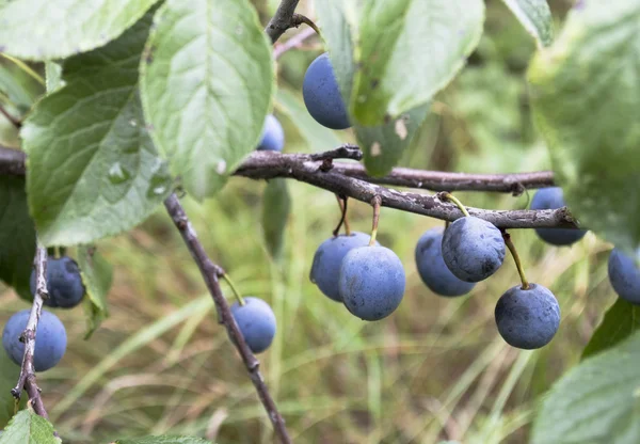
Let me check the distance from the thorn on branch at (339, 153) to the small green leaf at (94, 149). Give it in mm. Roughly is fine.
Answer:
around 54 millimeters
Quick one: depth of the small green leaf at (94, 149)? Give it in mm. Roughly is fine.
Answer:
around 171 millimeters
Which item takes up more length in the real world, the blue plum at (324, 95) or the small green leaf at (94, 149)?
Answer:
the small green leaf
